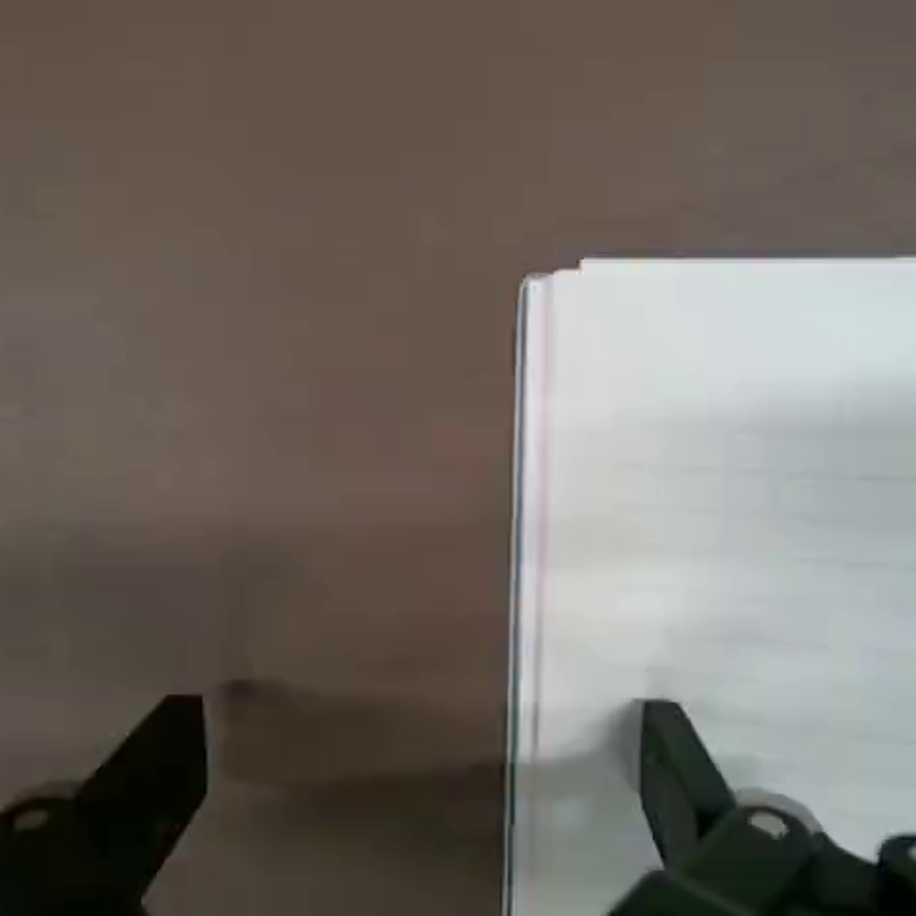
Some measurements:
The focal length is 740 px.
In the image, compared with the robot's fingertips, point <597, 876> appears lower.
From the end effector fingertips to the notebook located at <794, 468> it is 0.09 m.
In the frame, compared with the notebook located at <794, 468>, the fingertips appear lower.
